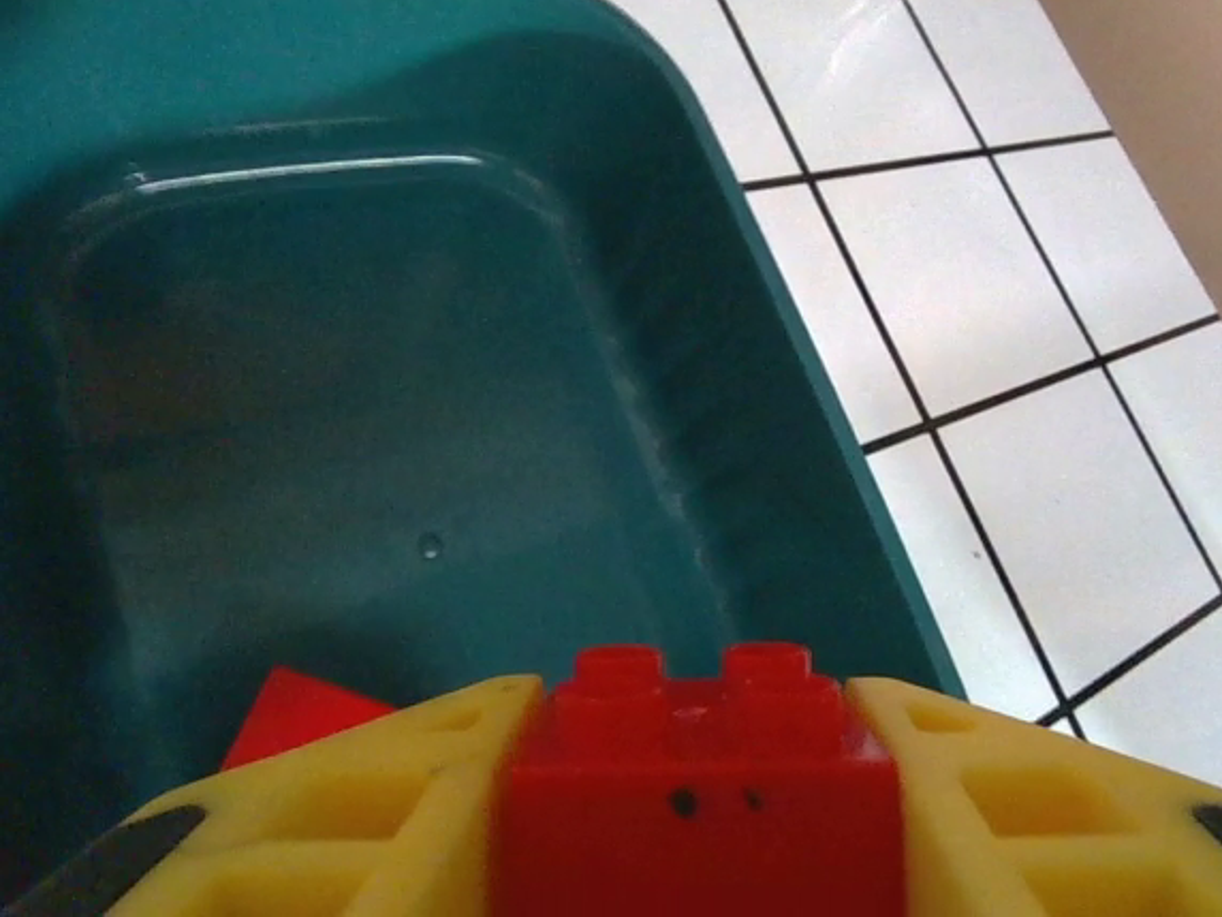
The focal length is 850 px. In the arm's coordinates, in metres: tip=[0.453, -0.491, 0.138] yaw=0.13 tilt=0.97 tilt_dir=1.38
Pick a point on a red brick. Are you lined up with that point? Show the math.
Red brick: pixel (688, 759)
Where the gripper would land, going straight down: (692, 716)
Gap right in the picture ≈ -0.011 m
Gap up in the picture ≈ -0.006 m
Picture right, in the arm's axes = (cos(yaw), sin(yaw)) = (cos(0.13), sin(0.13)) = (0.992, 0.130)
Picture up, in the arm's axes = (-sin(yaw), cos(yaw)) = (-0.130, 0.992)
Move = gap right × picture right + gap up × picture up = -0.011 × (0.992, 0.130) + (-0.006) × (-0.130, 0.992) = (-0.010, -0.007) m
Target = tip + move = (0.453, -0.491) + (-0.010, -0.007) = (0.443, -0.498) m
Distance to move = √((-0.010)² + (-0.007)²) = 0.012 m
Lined up (within 0.02 m)? 0.012 < 0.02, so yes
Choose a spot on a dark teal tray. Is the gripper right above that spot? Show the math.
Dark teal tray: pixel (321, 360)
Where the gripper would land, going straight down: (692, 716)
Gap right in the picture ≈ -0.047 m
Gap up in the picture ≈ 0.091 m
Picture right, in the arm's axes = (cos(yaw), sin(yaw)) = (cos(0.13), sin(0.13)) = (0.992, 0.130)
Picture up, in the arm's axes = (-sin(yaw), cos(yaw)) = (-0.130, 0.992)
Move = gap right × picture right + gap up × picture up = -0.047 × (0.992, 0.130) + 0.091 × (-0.130, 0.992) = (-0.058, 0.084) m
Target = tip + move = (0.453, -0.491) + (-0.058, 0.084) = (0.395, -0.407) m
Distance to move = √((-0.058)² + 0.084²) = 0.102 m
Lined up (within 0.02 m)? 0.102 ≥ 0.02, so no
